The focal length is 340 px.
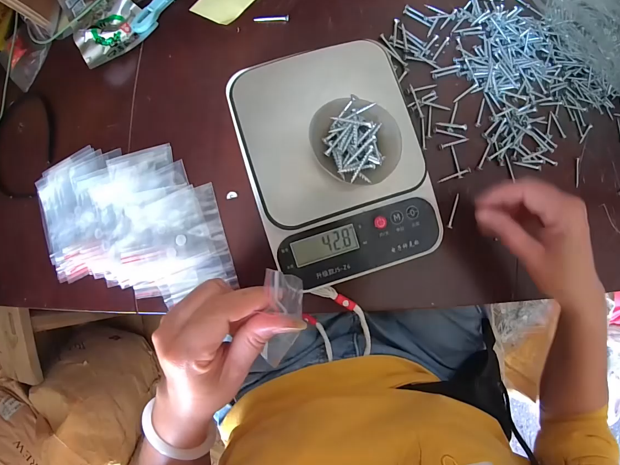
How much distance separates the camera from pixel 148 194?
0.304 metres

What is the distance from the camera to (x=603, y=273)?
0.318m

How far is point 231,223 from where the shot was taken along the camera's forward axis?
0.309m

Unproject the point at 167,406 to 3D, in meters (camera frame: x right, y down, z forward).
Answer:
(-0.112, 0.126, 0.215)

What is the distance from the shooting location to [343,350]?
1.099 feet

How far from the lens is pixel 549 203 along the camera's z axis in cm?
19.6

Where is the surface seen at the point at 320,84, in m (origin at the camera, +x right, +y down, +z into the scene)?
(0.006, -0.126, 0.269)

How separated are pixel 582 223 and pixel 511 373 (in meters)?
0.481

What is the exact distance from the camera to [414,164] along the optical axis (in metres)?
0.269

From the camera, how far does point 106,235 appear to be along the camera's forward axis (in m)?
0.304

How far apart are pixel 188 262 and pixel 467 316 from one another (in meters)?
0.310

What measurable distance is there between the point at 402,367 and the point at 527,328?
449mm

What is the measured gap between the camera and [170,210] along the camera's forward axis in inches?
12.05

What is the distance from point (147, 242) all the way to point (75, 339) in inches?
21.59

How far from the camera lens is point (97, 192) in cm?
30.1

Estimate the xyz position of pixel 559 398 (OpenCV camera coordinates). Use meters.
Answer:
(0.254, 0.167, 0.247)
